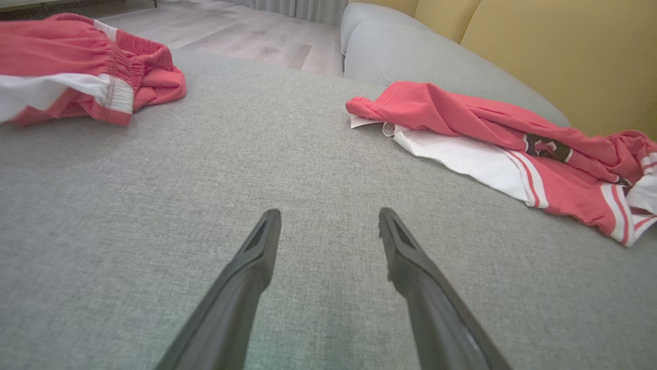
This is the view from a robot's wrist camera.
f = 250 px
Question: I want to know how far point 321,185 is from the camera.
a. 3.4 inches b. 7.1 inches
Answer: b.

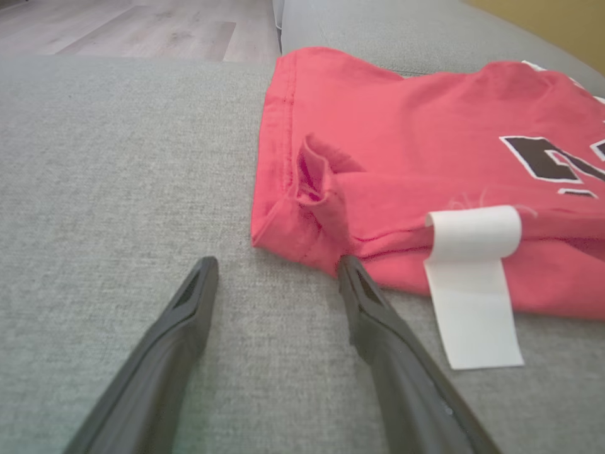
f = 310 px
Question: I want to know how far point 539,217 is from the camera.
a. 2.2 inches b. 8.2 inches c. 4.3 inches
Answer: c.

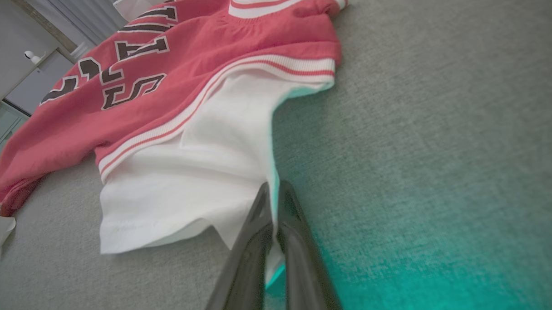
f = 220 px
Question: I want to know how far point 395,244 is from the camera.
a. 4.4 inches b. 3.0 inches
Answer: b.

